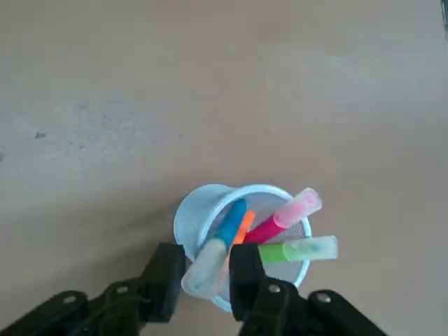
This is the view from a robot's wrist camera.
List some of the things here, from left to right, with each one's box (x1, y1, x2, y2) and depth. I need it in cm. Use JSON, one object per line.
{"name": "pink marker", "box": [244, 188, 322, 244], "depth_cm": 18.5}
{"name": "green marker", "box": [258, 236, 338, 262], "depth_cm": 18.5}

